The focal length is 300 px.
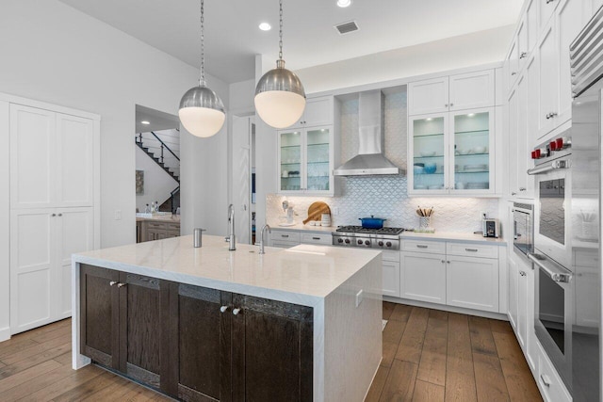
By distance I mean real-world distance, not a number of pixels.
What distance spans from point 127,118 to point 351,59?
328 centimetres

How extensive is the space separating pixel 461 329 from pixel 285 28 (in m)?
3.95

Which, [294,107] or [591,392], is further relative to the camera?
[294,107]

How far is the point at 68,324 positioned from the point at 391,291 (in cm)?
362

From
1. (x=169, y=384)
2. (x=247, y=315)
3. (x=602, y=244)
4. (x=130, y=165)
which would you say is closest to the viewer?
(x=602, y=244)

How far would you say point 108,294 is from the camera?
7.16ft

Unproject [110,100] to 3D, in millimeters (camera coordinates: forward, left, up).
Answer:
(3799, 2383, 1259)

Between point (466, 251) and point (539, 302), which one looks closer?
point (539, 302)

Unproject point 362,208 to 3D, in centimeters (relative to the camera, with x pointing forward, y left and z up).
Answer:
(454, -91, -11)

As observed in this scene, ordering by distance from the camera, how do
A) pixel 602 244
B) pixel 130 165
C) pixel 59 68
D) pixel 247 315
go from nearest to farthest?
pixel 602 244
pixel 247 315
pixel 59 68
pixel 130 165

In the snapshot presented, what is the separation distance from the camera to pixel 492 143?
11.4ft

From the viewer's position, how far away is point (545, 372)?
1.84 metres

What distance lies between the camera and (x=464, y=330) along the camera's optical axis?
3.07 metres

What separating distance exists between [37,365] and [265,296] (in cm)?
223

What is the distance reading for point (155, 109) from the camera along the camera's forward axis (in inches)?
172

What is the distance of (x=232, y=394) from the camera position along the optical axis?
5.52 ft

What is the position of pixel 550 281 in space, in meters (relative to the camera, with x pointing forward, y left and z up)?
(1.69, -1.38, -0.44)

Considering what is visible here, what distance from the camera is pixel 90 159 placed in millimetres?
3486

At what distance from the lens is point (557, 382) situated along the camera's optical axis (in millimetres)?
1611

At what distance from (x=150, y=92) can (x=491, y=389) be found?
4965 mm

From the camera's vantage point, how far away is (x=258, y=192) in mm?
4703

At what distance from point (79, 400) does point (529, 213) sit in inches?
132
